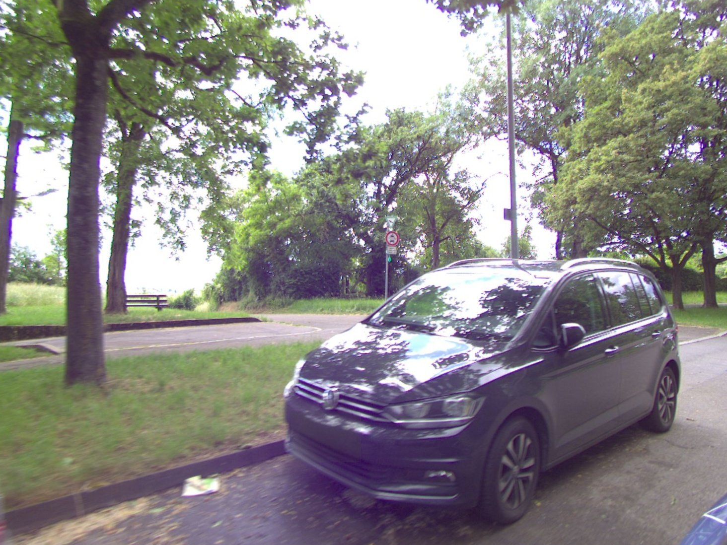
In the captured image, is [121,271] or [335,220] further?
[335,220]

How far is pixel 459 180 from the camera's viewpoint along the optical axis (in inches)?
1397

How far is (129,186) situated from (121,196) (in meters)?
0.42

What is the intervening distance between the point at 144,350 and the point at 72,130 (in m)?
5.00

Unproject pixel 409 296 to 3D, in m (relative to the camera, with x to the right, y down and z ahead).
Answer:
(0.44, 0.22, 4.82)

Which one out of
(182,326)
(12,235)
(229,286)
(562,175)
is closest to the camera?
(182,326)

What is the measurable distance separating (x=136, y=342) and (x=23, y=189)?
652 inches

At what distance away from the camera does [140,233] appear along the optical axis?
52.4 ft

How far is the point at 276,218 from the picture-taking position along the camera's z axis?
30.2 meters

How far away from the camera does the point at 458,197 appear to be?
35848mm

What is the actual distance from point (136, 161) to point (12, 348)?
9604 mm

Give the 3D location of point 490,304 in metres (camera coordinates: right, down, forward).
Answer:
(1.30, 0.32, 5.22)

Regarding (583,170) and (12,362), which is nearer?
(12,362)

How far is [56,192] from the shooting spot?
22.1 metres

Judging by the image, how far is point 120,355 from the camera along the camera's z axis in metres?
8.40

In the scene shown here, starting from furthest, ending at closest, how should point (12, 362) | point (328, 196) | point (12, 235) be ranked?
point (12, 235) → point (328, 196) → point (12, 362)

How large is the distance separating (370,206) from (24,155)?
55.8 feet

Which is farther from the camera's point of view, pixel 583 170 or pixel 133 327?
pixel 583 170

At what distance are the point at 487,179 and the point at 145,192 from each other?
1060 inches

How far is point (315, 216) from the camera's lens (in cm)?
2533

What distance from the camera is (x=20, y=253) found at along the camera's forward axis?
52.7 metres

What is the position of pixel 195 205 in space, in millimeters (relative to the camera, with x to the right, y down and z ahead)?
(-5835, -2250, 16725)

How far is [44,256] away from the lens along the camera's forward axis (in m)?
38.3
